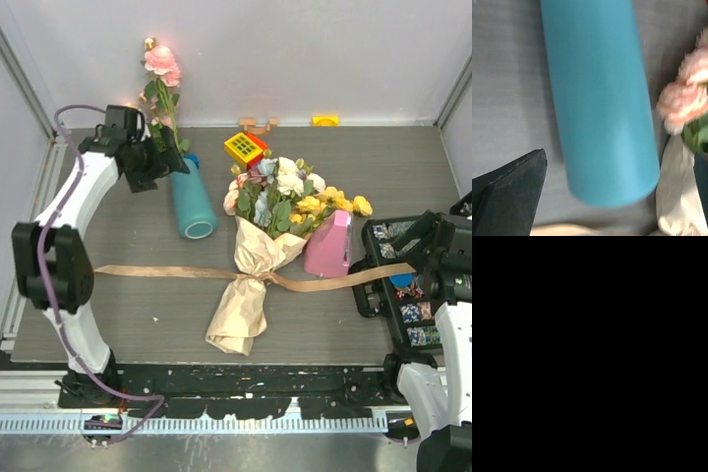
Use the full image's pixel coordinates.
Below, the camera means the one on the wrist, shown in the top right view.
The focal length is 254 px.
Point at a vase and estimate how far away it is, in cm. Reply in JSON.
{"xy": [600, 94], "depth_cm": 20.7}
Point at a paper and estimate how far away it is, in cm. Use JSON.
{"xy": [680, 199], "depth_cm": 32.4}
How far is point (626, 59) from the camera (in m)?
0.211
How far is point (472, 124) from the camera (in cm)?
24.0
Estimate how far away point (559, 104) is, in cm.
22.3
